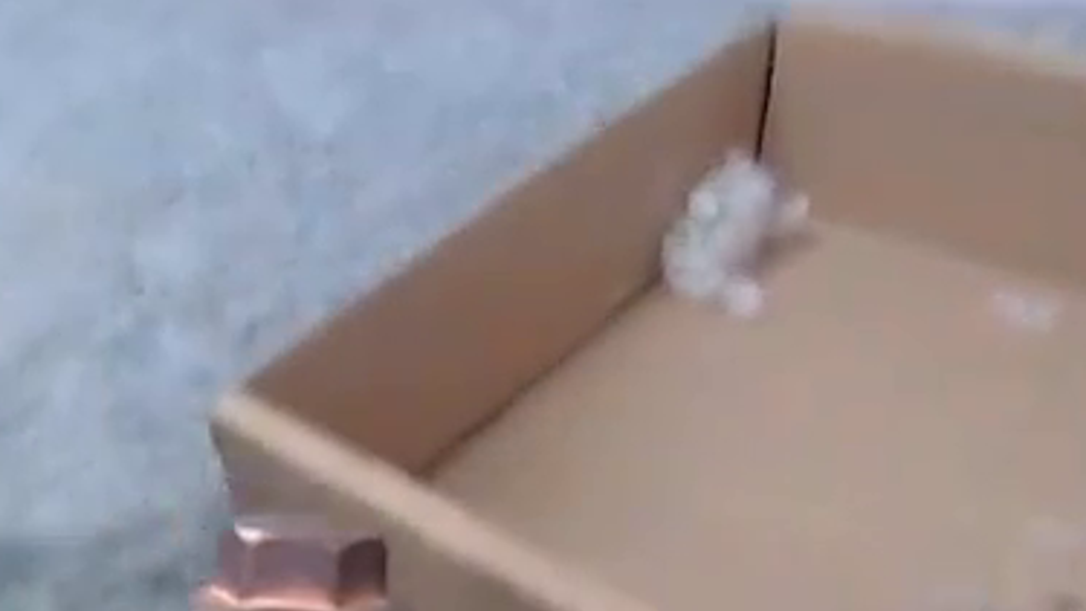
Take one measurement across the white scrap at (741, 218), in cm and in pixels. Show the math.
Real size: about 3.0 cm
Opposite edges: (698, 299), (768, 169)
Size in the image = sqrt((768 - 698)^2 + (299 - 169)^2) = 148 px
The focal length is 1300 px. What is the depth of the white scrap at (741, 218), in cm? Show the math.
Depth = focal length * real size / size in the image = 1300 * 3.0 / 148 = 26.4 cm
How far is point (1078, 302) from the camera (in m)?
0.237
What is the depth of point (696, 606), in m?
0.190
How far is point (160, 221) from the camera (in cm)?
33.1
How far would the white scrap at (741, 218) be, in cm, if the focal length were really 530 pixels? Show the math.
Depth = focal length * real size / size in the image = 530 * 3.0 / 148 = 10.7 cm
